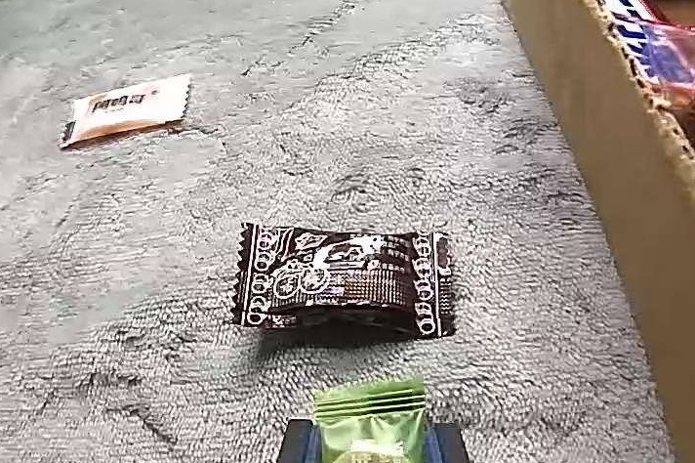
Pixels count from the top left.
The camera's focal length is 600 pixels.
**Question:** Can you see the dark brown packet? (Y/N)
**Answer:** Y

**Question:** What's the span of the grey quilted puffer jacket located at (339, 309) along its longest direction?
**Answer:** not in this picture

